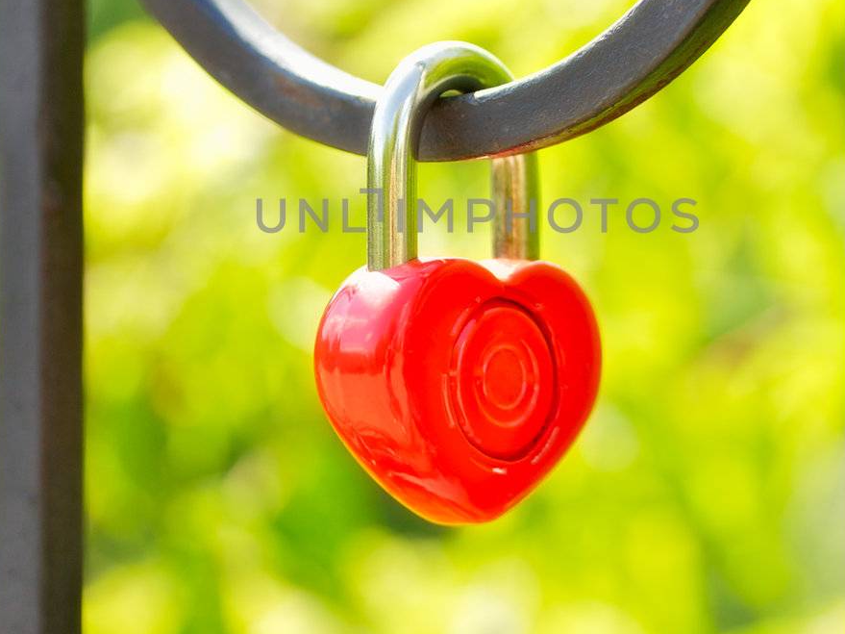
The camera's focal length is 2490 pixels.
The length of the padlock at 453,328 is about 75 millimetres.
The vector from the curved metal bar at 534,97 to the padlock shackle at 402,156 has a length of 23 millimetres.
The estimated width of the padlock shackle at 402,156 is 27 millimetres.
